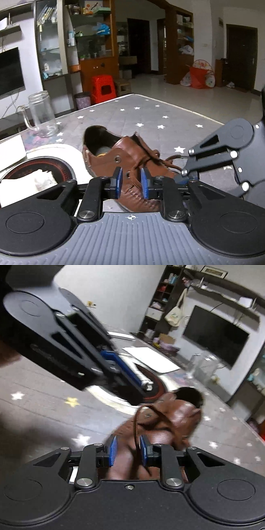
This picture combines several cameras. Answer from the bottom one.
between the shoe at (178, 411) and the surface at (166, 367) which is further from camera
The surface at (166, 367).
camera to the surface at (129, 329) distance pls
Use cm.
Around 254.9 cm.
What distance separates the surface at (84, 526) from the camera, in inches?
Around 1.2 in.
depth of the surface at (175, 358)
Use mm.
Around 2266 mm.
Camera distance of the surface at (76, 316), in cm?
Around 12.9 cm.
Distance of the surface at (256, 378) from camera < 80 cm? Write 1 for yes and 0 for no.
0
